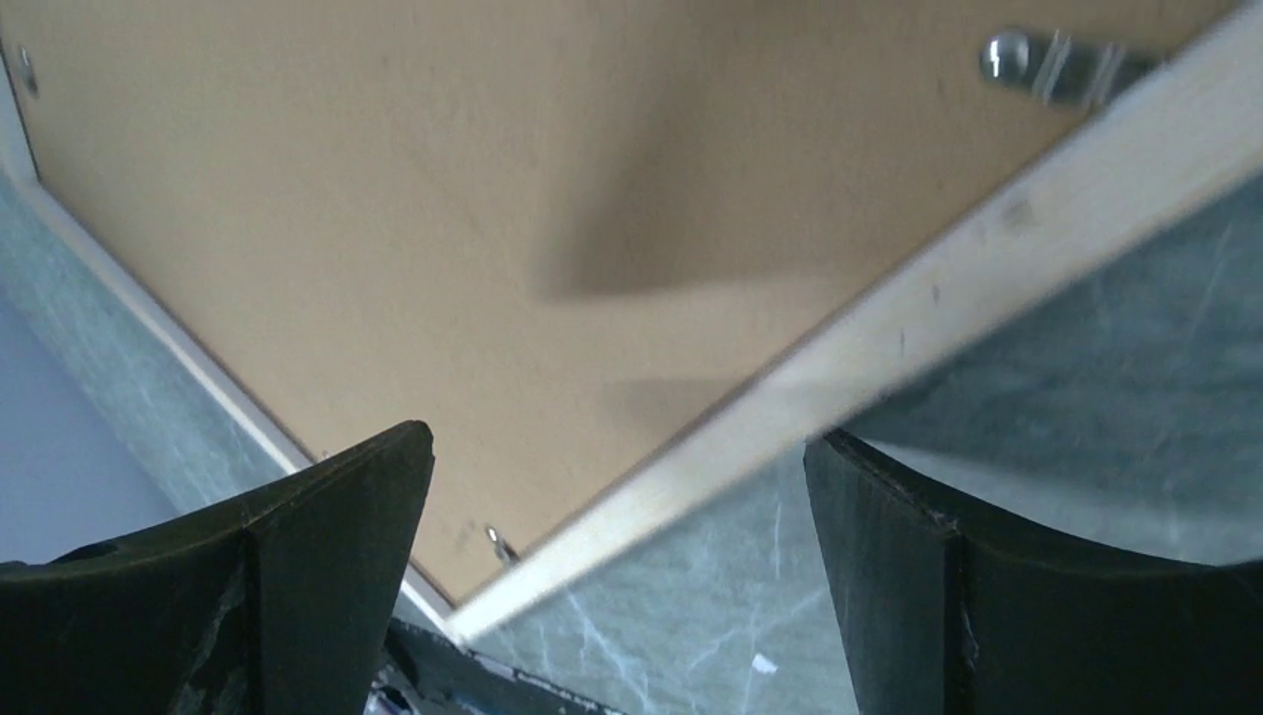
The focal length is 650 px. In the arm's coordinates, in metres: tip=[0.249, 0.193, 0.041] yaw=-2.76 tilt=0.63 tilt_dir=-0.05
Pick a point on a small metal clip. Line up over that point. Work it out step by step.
Small metal clip: pixel (1076, 73)
Where the gripper would land: (677, 378)
Offset right in the picture ≈ 0.062 m
Offset up in the picture ≈ 0.081 m
Picture right, in the arm's axes = (cos(yaw), sin(yaw)) = (cos(-2.76), sin(-2.76)) = (-0.928, -0.372)
Picture up, in the arm's axes = (-sin(yaw), cos(yaw)) = (0.372, -0.928)
Move = offset right × picture right + offset up × picture up = 0.062 × (-0.928, -0.372) + 0.081 × (0.372, -0.928) = (-0.027, -0.098) m
Goal = tip + move = (0.249, 0.193) + (-0.027, -0.098) = (0.222, 0.095) m
Length of the move = √((-0.027)² + (-0.098)²) = 0.102 m
Lined up before moving (within 0.02 m)? 0.102 ≥ 0.02, so no
